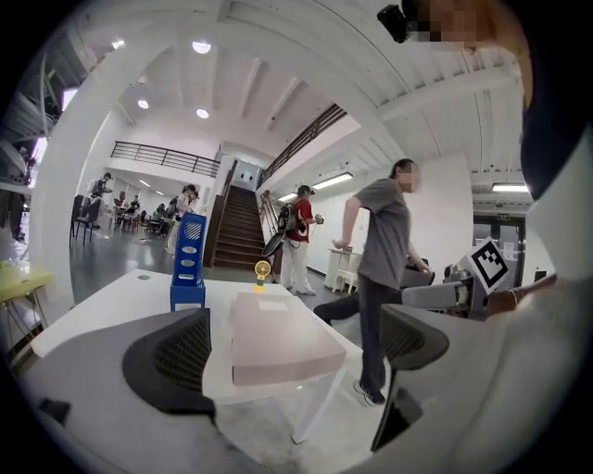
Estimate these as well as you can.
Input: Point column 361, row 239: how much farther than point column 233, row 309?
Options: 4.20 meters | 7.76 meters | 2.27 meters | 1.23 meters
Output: 2.27 meters
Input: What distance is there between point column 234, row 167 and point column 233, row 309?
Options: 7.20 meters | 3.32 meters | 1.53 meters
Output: 7.20 meters
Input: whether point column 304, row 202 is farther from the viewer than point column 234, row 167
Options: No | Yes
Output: No
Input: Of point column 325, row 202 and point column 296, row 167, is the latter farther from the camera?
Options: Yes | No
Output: No
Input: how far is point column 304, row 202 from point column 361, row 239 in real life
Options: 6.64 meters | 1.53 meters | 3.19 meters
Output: 1.53 meters
